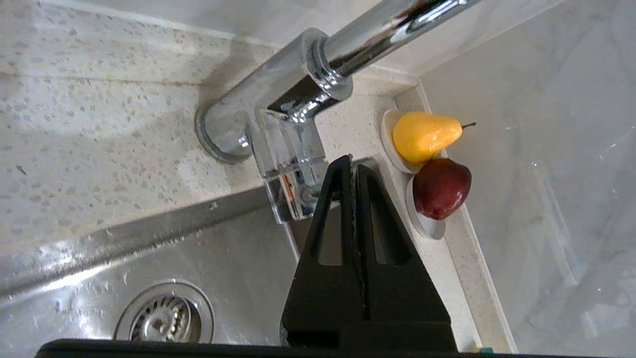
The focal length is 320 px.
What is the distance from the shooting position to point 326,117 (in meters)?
0.39

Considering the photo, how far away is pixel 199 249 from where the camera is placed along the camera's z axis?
458mm

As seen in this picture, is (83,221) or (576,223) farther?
(576,223)

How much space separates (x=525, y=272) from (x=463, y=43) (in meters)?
0.36

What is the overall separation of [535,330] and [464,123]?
0.35 m

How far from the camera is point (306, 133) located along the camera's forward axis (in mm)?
225

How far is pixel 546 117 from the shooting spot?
458 millimetres

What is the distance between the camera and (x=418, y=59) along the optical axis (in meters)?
0.47

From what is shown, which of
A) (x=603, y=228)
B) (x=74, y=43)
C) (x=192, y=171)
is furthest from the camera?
(x=603, y=228)

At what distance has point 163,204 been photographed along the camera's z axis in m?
0.21

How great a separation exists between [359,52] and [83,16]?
0.15 m

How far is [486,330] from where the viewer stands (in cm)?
54.1

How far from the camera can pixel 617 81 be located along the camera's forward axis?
408 mm

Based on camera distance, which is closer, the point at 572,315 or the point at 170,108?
the point at 170,108

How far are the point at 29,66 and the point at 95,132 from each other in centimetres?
4.2

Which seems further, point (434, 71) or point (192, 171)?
point (434, 71)

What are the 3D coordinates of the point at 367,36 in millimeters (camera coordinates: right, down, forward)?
(28, -85, 187)

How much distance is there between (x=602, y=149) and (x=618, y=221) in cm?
9.9

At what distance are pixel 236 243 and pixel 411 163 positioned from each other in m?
0.30

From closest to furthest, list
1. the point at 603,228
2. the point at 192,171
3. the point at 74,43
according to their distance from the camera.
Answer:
1. the point at 74,43
2. the point at 192,171
3. the point at 603,228

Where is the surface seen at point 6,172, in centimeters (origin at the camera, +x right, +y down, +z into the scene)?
(-15.1, -0.5, 15.4)

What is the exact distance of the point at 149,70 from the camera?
0.21 meters

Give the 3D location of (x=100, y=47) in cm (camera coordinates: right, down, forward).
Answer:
(-11.9, -7.4, 17.3)
